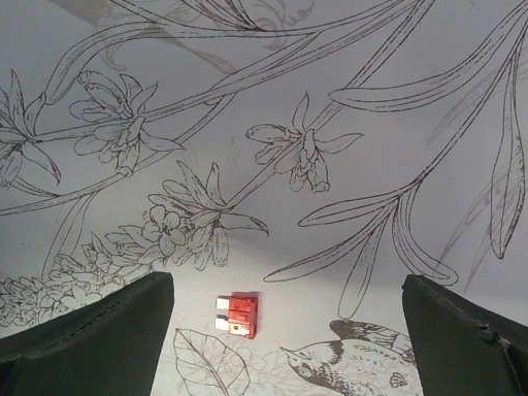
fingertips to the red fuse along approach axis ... 6 mm.
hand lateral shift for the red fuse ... Left by 20 mm.
